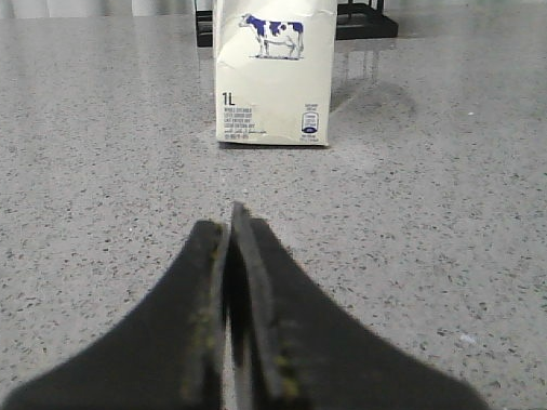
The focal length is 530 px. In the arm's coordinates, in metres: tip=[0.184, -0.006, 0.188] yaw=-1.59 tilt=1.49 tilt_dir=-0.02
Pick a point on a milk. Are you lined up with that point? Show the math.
Milk: at (274, 21)
Spot straight below the gripper: below the picture
Offset right in the picture ≈ 0.031 m
Offset up in the picture ≈ 0.220 m
Picture right, in the arm's axes = (cos(yaw), sin(yaw)) = (cos(-1.59), sin(-1.59)) = (-0.019, -1.000)
Picture up, in the arm's axes = (-sin(yaw), cos(yaw)) = (1.000, -0.019)
Move = offset right × picture right + offset up × picture up = 0.031 × (-0.019, -1.000) + 0.220 × (1.000, -0.019) = (0.219, -0.035) m
Goal = tip + move = (0.184, -0.006) + (0.219, -0.035) = (0.403, -0.041) m
Distance to move = √(0.219² + (-0.035)²) = 0.222 m
Lined up (within 0.02 m)? 0.222 ≥ 0.02, so no
